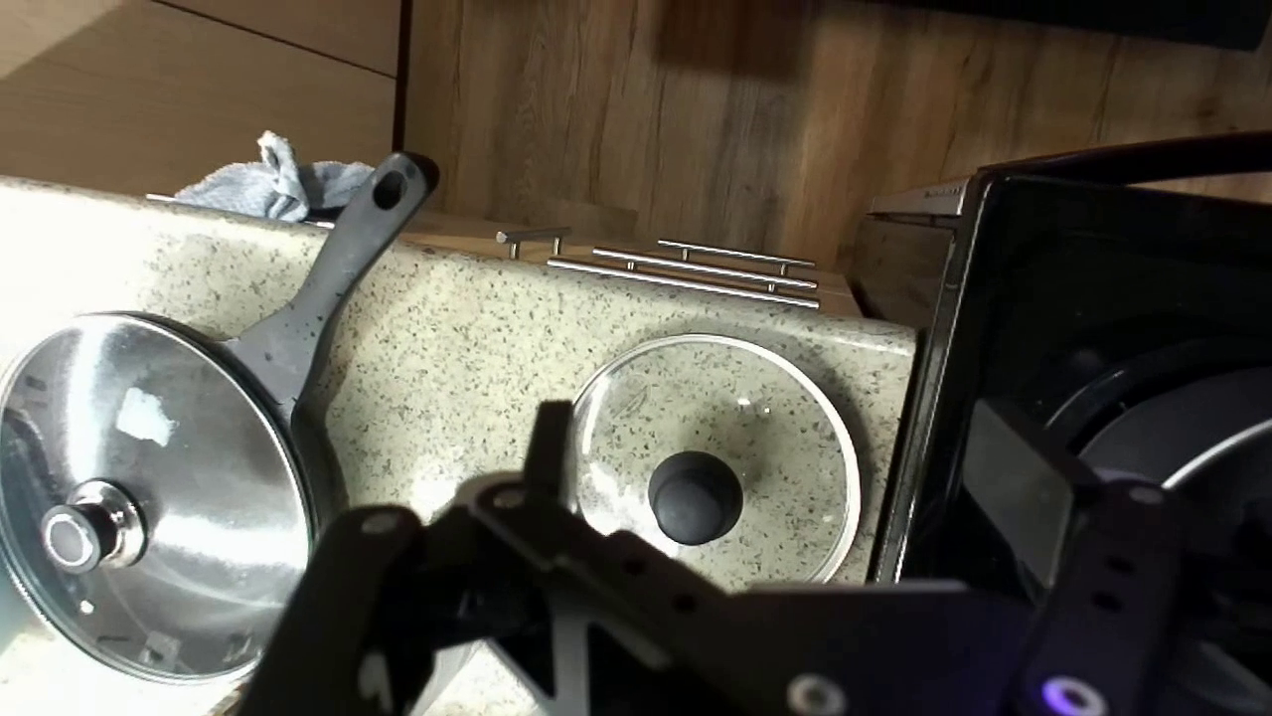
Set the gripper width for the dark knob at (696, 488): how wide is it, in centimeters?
5.1
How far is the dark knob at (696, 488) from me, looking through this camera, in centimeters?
40.8
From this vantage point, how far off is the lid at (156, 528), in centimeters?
47.9
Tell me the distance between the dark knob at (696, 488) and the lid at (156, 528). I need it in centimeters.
35.8
